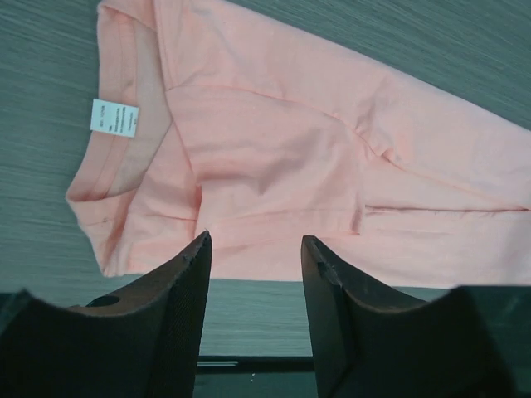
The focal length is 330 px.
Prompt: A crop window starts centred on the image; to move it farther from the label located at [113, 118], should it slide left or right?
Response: right

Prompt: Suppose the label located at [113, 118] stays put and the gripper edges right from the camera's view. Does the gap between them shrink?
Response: no

